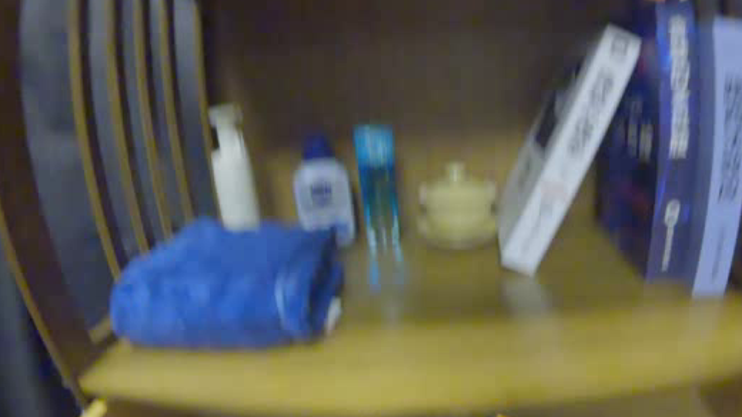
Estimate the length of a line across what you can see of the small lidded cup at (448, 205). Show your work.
True span ≈ 7.6 cm
Opposite edges: (418, 205), (494, 205)
Apparent span = 494 - 418 = 76 px
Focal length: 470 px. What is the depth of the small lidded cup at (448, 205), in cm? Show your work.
Distance = focal length · true span / apparent span = 470 · 7.6 / 76 = 47.0 cm
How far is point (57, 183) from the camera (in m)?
0.49
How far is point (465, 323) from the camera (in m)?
0.34
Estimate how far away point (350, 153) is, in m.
0.53
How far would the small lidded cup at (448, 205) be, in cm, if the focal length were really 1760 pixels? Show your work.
Distance = focal length · true span / apparent span = 1760 · 7.6 / 76 = 176.0 cm
